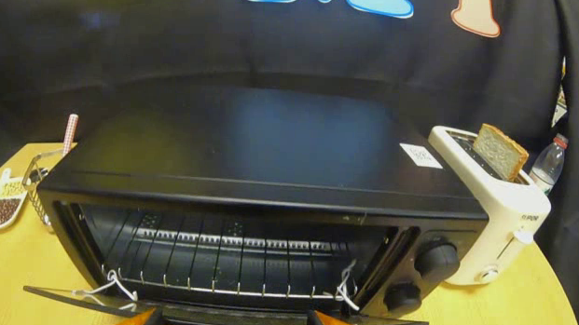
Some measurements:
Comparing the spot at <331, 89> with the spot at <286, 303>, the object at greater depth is the spot at <331, 89>.
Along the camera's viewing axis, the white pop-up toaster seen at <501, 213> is 29 cm out.
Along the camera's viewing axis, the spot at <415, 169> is 23 cm out.
